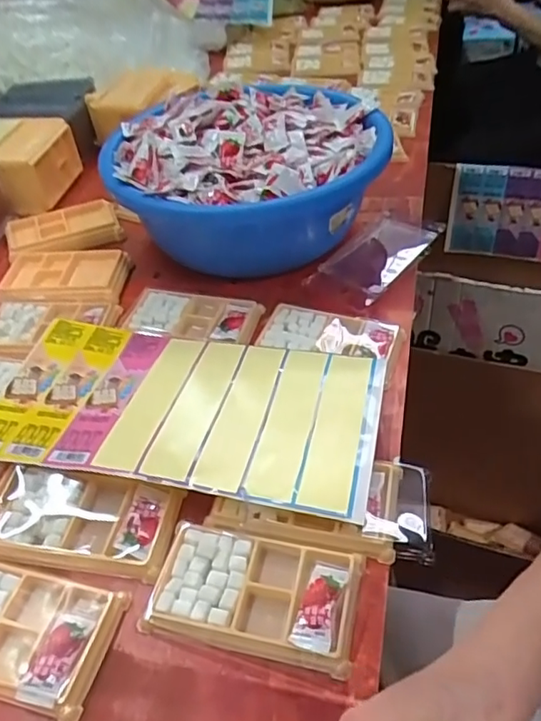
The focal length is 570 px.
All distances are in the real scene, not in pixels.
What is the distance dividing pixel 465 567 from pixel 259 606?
0.37 meters

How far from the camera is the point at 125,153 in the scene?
0.63 m

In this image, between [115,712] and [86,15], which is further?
[86,15]

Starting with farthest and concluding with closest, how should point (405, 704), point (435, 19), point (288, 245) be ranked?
point (435, 19)
point (288, 245)
point (405, 704)

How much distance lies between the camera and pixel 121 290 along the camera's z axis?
63.9cm

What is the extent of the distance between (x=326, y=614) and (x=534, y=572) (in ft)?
0.42

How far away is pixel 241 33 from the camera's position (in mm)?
1240

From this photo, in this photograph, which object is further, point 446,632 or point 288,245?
point 288,245

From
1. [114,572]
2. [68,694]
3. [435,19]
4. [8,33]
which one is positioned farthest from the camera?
[435,19]

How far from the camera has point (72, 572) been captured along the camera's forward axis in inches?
16.18

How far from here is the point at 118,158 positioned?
633mm

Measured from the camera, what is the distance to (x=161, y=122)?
65.3 centimetres

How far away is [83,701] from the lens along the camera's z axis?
0.35 metres

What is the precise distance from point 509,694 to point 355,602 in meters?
0.14

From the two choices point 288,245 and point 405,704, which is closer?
point 405,704

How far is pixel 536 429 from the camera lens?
2.924ft

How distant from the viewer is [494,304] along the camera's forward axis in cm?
80.9

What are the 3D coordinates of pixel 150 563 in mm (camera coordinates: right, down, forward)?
(-85, 144, 404)

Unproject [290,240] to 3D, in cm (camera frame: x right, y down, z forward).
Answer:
(2.1, -12.3, 58.7)

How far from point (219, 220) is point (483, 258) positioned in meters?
0.75

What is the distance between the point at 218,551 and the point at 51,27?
105.2 centimetres

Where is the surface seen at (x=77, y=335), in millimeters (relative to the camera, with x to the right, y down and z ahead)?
(-192, -25, 569)

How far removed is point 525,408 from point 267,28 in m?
0.94
